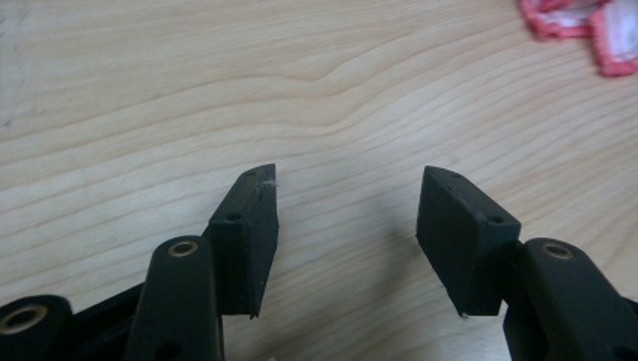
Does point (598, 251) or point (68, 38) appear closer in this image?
point (598, 251)

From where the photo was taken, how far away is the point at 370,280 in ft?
0.343

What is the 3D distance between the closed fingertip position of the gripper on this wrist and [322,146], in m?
0.026

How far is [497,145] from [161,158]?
5.18 inches

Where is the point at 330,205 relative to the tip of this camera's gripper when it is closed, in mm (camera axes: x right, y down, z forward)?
(-6, 1, 3)

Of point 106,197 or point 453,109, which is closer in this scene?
point 106,197

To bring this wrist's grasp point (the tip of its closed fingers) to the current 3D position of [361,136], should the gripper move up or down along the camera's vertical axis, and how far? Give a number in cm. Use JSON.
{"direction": "up", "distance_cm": 2.5}

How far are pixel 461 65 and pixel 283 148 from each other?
9.4cm

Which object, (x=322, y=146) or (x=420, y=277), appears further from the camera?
(x=322, y=146)

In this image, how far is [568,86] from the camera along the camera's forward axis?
0.150 metres

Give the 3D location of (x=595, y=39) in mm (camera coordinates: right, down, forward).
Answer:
(139, -71, 163)

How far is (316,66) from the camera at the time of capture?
0.147 m

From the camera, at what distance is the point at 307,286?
10.3cm

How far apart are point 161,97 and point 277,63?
0.051 meters

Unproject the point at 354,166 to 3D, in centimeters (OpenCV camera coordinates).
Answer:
(1.3, -0.6, 12.4)

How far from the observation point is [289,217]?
0.113 m

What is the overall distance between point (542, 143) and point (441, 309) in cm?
8.3

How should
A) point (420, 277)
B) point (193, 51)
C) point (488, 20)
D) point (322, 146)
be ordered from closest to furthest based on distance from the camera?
1. point (420, 277)
2. point (322, 146)
3. point (193, 51)
4. point (488, 20)

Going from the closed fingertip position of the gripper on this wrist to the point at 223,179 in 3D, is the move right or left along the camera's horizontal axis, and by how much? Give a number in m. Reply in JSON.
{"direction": "left", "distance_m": 0.044}

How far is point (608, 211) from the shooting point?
0.120m

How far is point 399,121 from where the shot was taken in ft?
0.444

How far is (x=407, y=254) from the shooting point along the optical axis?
10.9cm

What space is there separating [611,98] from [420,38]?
9.0 centimetres

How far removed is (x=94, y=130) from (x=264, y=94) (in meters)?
0.068

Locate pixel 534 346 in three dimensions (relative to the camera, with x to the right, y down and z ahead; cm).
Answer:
(3.9, 3.0, 5.9)

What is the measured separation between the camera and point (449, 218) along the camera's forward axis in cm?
8.0

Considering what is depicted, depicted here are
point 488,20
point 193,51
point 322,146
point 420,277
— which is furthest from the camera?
point 488,20
